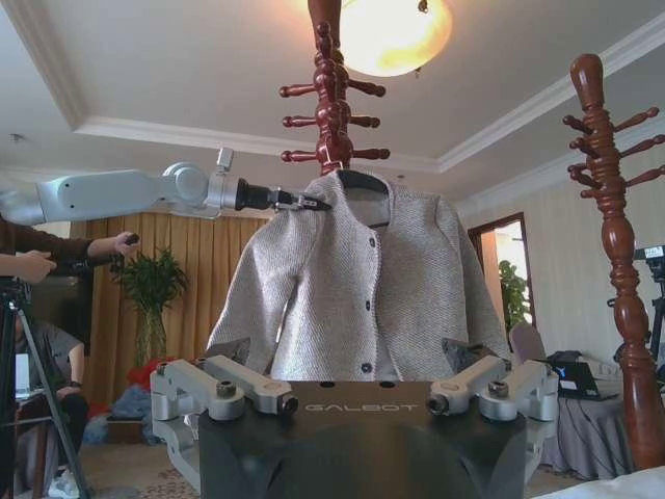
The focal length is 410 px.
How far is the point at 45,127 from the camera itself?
317.8cm

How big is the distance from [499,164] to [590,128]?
316.0 cm

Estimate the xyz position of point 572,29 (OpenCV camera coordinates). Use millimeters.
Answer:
(1461, -1335, 2410)

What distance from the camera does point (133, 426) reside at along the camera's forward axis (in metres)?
3.489

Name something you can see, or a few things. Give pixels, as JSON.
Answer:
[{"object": "slim black hanger", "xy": [364, 182]}]

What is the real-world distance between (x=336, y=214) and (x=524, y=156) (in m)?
3.838

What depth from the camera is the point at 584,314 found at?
3884 mm

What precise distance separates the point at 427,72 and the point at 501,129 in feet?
3.686

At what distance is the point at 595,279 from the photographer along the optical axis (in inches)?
148.73

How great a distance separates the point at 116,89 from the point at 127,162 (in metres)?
1.105

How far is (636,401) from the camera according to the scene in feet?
3.758

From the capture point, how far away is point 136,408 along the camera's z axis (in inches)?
141.21

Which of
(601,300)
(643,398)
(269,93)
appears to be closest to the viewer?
(643,398)

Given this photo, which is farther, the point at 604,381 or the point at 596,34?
the point at 604,381

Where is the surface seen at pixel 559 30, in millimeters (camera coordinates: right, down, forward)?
(1390, -1333, 2417)

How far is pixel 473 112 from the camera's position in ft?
11.073

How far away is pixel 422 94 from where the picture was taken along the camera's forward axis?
10.096ft

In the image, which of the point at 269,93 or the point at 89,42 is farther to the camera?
the point at 269,93
